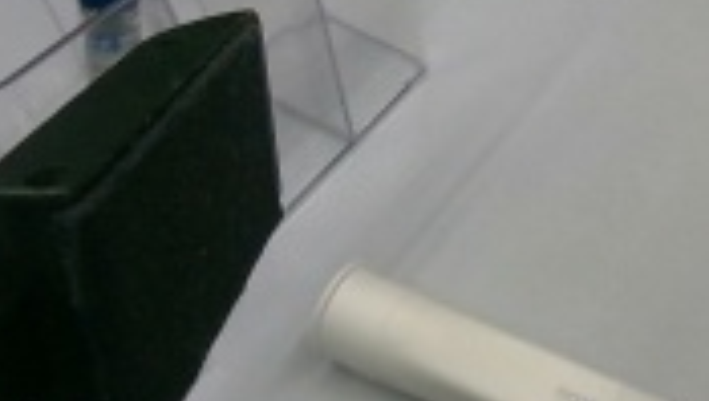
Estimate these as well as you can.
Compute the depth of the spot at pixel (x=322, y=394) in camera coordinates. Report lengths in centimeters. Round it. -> 25 centimeters
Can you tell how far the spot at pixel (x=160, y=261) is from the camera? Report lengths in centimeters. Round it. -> 8 centimeters
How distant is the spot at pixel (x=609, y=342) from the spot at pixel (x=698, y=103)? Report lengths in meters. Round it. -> 0.09 meters
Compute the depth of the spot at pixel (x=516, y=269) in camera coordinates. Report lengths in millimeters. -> 255 millimeters
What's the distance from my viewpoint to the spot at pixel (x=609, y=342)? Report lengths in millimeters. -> 237 millimeters
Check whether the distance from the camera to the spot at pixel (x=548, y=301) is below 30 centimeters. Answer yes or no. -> yes
